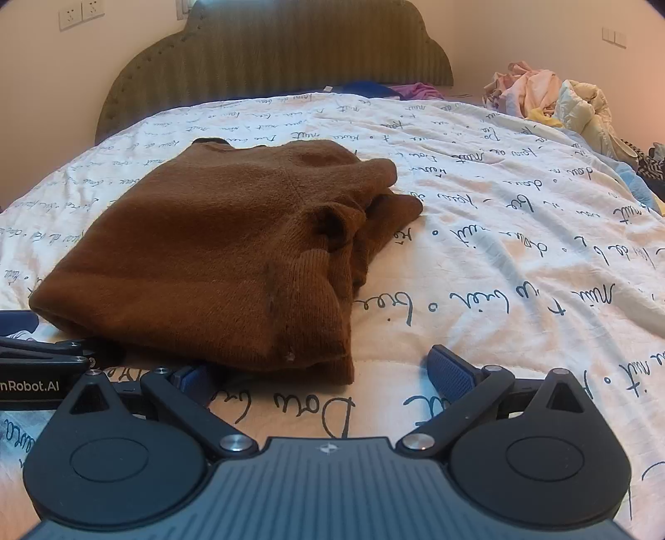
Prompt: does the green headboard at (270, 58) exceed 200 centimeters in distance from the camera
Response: No.

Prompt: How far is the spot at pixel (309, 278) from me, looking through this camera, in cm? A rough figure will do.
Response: Approximately 12 centimeters.

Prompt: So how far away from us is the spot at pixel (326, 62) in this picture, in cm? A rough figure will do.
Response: Approximately 117 centimeters.

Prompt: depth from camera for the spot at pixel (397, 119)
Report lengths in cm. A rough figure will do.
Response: Approximately 46 centimeters.

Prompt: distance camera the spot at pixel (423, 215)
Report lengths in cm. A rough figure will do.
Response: Approximately 24 centimeters.

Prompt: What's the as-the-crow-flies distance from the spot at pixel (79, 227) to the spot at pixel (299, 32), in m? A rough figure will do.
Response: Approximately 1.26 meters.

